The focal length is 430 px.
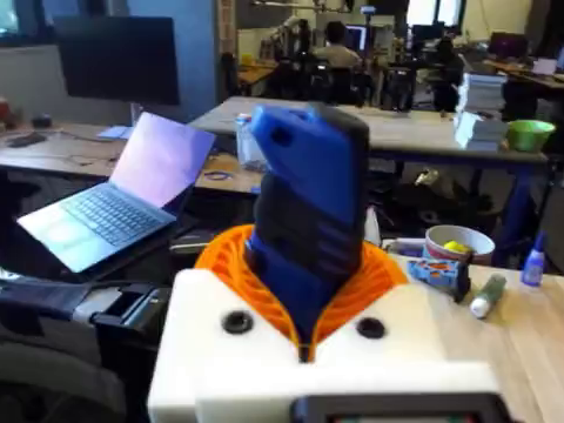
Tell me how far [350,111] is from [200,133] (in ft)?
5.908

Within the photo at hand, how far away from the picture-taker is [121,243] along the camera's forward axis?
0.858 meters

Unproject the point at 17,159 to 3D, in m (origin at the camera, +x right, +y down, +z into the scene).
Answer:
(-0.964, -0.191, 1.592)

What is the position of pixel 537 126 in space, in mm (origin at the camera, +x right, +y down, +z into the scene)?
(1245, -416, 2050)

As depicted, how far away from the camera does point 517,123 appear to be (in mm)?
2082

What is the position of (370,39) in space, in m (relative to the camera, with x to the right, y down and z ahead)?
(0.911, -1.770, 4.360)

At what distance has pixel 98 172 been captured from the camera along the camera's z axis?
151.7 centimetres

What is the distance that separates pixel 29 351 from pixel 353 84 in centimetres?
344.1

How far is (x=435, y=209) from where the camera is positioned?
2.441 metres

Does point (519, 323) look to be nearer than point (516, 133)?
Yes

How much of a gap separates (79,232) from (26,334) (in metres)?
0.515

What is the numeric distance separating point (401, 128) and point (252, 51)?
261.6 cm

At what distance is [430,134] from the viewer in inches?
86.62

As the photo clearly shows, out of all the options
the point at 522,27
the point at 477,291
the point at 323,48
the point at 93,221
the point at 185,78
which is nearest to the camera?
the point at 477,291

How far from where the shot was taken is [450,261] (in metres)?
0.839

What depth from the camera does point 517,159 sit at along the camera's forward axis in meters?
1.986

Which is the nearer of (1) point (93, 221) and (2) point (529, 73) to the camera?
(1) point (93, 221)

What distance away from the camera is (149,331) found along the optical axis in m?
0.389

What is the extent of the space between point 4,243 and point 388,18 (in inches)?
179.39

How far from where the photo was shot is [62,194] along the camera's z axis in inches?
71.26

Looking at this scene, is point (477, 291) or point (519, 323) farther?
point (477, 291)

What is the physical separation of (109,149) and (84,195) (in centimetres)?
73.5

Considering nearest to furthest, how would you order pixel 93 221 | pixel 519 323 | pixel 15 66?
pixel 519 323, pixel 93 221, pixel 15 66
